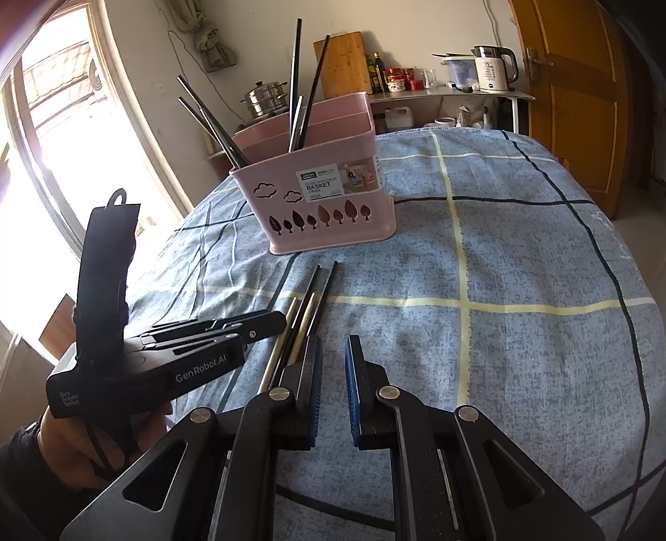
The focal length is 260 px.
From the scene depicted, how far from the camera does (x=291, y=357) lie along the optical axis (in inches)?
7.36

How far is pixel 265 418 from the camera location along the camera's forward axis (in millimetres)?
66

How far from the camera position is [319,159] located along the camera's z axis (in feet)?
0.68

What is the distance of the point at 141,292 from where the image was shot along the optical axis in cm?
34.6

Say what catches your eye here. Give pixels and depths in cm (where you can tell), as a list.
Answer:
- bright window [62,167]
- cloth-covered table [520,257]: 18.0 cm
- wooden door [582,96]
- kettle [495,75]

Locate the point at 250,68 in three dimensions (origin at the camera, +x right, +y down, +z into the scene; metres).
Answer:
(-0.560, -1.461, 1.254)

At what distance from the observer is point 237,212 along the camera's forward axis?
1.370ft

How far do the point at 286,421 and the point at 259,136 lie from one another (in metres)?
0.30

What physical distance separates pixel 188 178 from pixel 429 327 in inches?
62.29

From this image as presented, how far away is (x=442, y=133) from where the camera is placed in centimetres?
42.9

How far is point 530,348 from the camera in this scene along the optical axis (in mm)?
130

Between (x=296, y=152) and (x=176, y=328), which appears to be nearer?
(x=176, y=328)

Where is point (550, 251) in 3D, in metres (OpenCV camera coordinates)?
(0.203, -0.026, 0.172)

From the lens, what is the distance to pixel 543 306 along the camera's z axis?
5.68 inches

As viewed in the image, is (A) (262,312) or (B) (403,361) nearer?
(B) (403,361)

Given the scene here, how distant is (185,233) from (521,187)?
22.40 inches

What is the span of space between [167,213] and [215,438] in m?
1.76

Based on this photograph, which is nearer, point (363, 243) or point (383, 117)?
point (363, 243)
